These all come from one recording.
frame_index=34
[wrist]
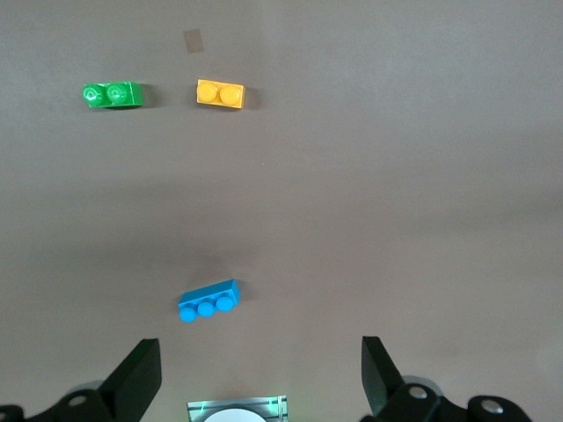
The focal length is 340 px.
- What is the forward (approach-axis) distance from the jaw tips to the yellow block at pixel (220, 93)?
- The yellow block at pixel (220, 93) is 0.319 metres ahead.
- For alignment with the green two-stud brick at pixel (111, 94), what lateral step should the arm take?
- 0.222 metres to the left, roughly.
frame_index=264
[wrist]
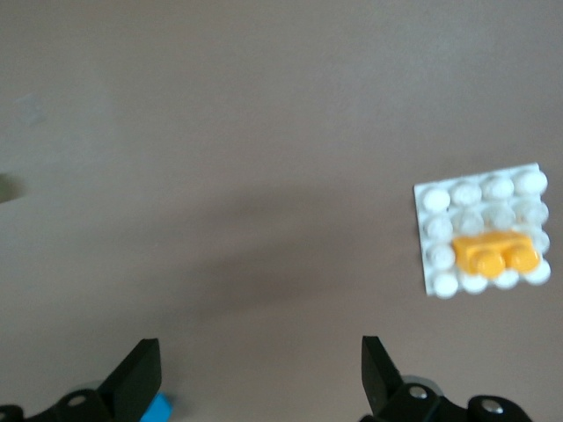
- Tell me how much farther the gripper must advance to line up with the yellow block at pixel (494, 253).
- The yellow block at pixel (494, 253): 0.162 metres.
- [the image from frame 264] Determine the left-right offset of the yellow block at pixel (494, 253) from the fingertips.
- I'd say 0.212 metres to the right.
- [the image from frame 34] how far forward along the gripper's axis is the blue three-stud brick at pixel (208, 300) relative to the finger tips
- Estimated 0.382 metres.
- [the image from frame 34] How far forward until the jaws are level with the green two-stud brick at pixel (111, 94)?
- Around 0.306 metres forward.
